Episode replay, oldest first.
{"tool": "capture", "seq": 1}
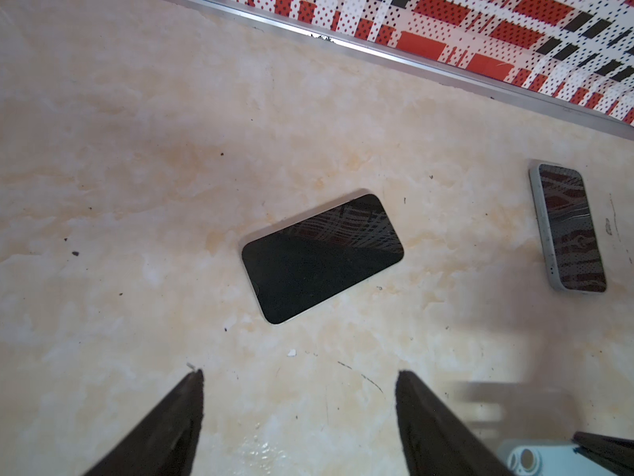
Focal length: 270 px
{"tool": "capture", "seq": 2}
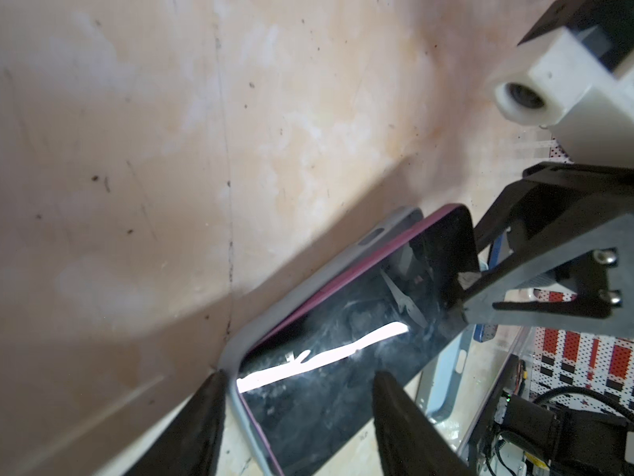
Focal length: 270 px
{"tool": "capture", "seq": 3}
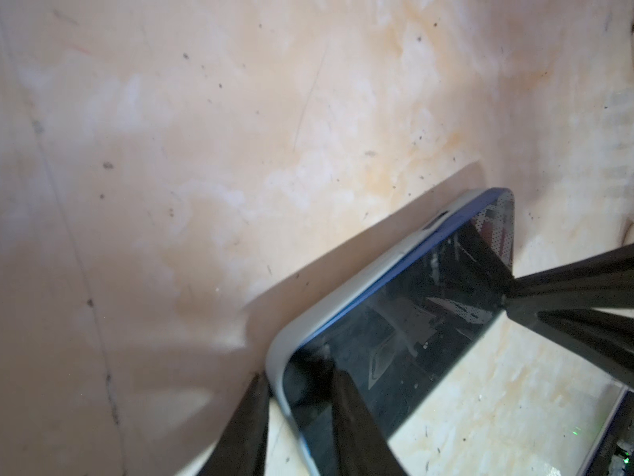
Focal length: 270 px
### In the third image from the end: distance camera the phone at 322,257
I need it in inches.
9.6 inches or so.

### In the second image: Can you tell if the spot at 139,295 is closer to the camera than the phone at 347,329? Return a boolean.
true

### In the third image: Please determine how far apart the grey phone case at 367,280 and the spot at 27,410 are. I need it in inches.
I get 4.1 inches.

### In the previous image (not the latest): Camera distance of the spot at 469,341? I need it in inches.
Around 11.2 inches.

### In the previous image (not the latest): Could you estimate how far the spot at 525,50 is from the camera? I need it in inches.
It's about 5.0 inches away.

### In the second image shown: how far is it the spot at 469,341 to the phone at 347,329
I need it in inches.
I'd say 8.9 inches.

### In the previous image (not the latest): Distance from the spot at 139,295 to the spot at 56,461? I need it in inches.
The distance is about 1.8 inches.

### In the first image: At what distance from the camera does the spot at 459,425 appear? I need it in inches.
Maybe 2.9 inches.

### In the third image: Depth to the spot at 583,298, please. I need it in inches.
Maybe 5.3 inches.

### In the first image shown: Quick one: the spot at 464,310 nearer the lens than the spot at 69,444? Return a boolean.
false

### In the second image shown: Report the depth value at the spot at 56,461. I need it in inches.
Around 2.8 inches.

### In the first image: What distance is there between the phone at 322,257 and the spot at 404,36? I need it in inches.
They're about 12.7 inches apart.

